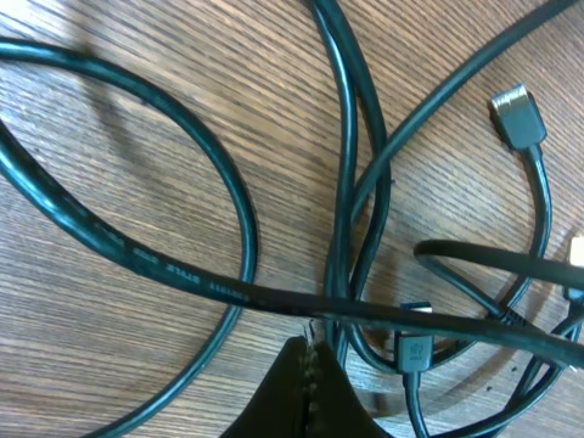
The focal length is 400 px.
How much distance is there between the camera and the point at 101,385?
0.452 ft

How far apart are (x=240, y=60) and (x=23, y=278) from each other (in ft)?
0.30

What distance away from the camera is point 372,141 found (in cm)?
13.6

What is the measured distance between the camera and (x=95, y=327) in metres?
0.13

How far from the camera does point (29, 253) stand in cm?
11.9

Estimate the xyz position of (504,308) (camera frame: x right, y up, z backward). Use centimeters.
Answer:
(10.3, -4.3, -18.5)

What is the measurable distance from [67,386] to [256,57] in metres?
0.12

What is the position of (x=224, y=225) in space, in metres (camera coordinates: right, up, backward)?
(-0.023, -0.002, -0.135)

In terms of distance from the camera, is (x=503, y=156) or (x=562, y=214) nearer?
(x=503, y=156)

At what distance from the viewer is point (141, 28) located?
0.11m

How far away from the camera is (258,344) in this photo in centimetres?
15.3

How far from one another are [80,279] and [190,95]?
0.218ft

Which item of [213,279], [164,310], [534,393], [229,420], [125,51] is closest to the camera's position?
[213,279]

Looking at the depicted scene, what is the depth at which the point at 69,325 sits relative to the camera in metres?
0.13

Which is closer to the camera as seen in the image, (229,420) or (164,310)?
(164,310)

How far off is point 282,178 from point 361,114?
3.6 centimetres

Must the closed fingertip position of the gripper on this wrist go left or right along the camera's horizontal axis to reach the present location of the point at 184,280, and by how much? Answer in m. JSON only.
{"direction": "left", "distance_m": 0.025}

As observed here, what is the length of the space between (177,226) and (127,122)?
0.04 metres

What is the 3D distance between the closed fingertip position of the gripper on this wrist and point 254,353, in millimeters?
64

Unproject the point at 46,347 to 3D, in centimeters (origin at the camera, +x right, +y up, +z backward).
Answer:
(-7.8, -4.1, -12.8)

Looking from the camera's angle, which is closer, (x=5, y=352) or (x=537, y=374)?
(x=5, y=352)

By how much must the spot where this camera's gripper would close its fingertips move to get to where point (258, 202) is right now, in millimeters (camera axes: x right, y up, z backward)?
(-15, 40, -42)

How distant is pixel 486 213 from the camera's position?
17.1cm

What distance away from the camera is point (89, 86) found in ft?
0.37

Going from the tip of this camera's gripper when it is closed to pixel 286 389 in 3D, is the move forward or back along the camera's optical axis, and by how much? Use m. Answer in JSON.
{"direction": "back", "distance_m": 0.027}

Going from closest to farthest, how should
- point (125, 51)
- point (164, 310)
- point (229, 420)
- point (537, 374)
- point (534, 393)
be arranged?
point (125, 51) < point (164, 310) < point (229, 420) < point (534, 393) < point (537, 374)
